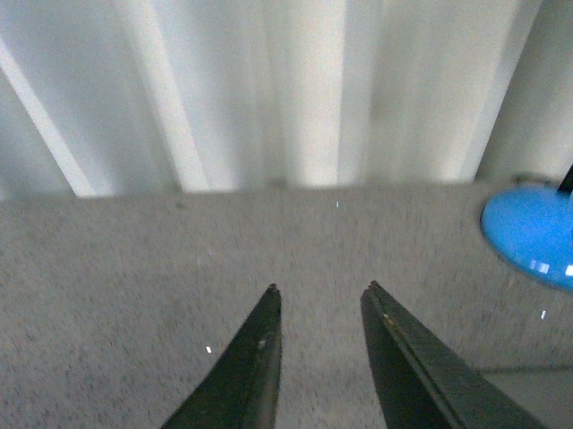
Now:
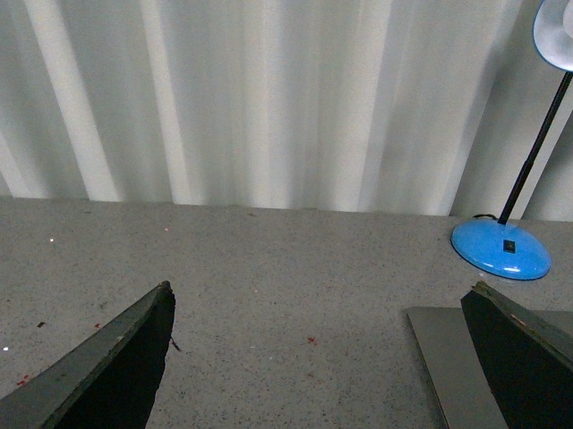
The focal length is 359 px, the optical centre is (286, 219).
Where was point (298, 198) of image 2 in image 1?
[249, 174]
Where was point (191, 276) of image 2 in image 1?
[60, 333]
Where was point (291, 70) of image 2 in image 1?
out of view
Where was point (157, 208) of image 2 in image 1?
[46, 207]
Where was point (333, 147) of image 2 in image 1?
[289, 91]
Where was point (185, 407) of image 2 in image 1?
out of view
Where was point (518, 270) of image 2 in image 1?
out of view
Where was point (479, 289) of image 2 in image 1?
on the gripper
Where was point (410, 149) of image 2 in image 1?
[413, 84]
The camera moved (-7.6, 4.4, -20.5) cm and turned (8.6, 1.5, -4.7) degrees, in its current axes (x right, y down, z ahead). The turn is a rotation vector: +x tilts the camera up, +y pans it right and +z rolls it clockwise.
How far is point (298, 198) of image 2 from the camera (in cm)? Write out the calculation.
Same point in image 1: (249, 174)
Lens distortion: small
With the camera's turn undone = (249, 174) rotated by (-8.6, -1.5, 4.7) degrees = (241, 225)
Disparity in x = 241 − 298 = -57 px
Pixels from centre = 241 − 286 = -45 px
Depth = (focal length × move right − pixels from centre × move ahead) / disparity = (359 × (-7.6) − (-45) × (-20.5)) / (-57) = (-2728.4 − 922.5) / (-57) = -3650.9 / (-57) = 64.1 cm
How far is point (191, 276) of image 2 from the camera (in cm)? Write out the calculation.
Same point in image 1: (60, 333)
Lens distortion: small
With the camera's turn undone = (60, 333) rotated by (-8.6, -1.5, 4.7) degrees = (21, 377)
Disparity in x = 21 − 191 = -170 px
Pixels from centre = 21 − 286 = -265 px
Depth = (focal length × move right − pixels from centre × move ahead) / disparity = (359 × (-7.6) − (-265) × (-20.5)) / (-170) = (-2728.4 − 5432.5) / (-170) = -8160.9 / (-170) = 48.0 cm
